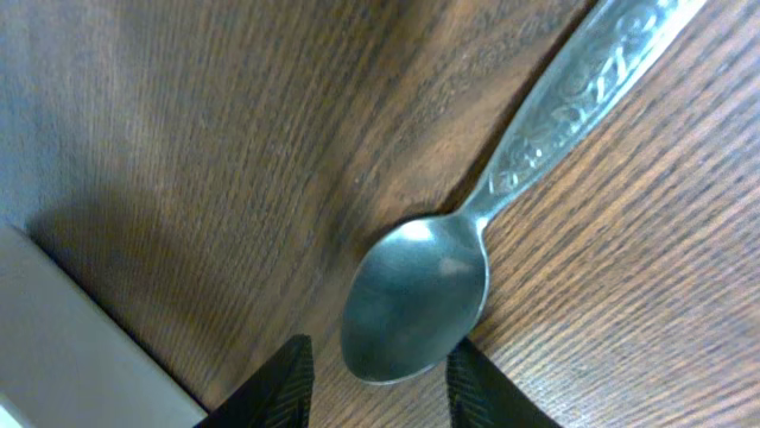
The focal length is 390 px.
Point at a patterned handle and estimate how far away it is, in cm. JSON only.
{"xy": [629, 29], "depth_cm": 5.7}
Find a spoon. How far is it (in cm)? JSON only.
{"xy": [418, 295], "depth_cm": 8.7}
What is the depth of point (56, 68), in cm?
12.0
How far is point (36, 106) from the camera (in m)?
0.13
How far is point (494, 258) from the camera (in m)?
0.08
